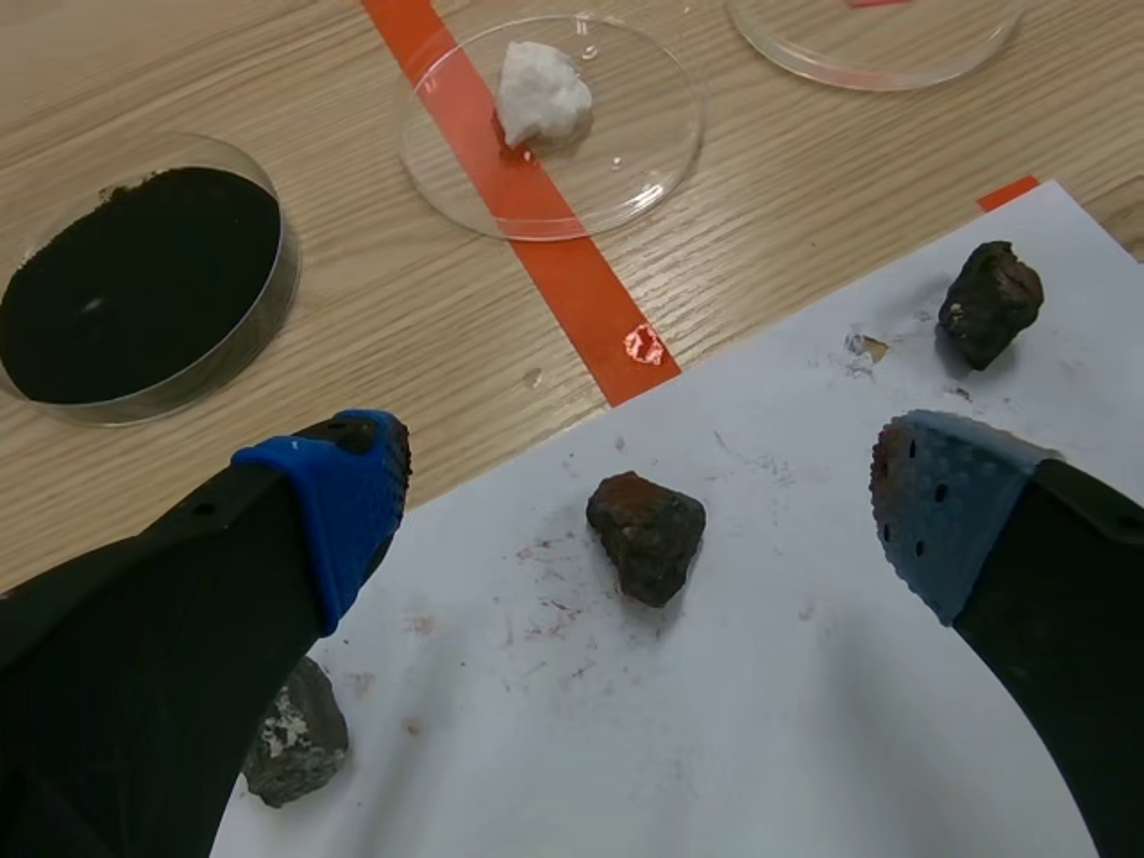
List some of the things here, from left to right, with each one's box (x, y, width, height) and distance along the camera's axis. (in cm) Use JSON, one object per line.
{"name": "black powder", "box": [0, 168, 282, 236], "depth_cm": 19.5}
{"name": "clear glass dish", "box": [0, 134, 300, 291], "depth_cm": 21.4}
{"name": "white paper sheet", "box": [214, 184, 930, 674], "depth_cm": 14.8}
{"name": "dark brown rock", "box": [243, 658, 106, 150], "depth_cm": 12.9}
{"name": "orange tape strip", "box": [363, 0, 316, 406], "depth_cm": 18.1}
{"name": "clear glass dish", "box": [399, 14, 305, 227], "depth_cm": 20.7}
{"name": "white rock", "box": [497, 41, 95, 106], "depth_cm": 20.0}
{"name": "dark brown rock", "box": [586, 472, 120, 136], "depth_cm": 14.2}
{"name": "dark brown rock", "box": [938, 241, 106, 129], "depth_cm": 15.7}
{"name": "orange tape strip", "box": [978, 175, 62, 36], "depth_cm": 19.2}

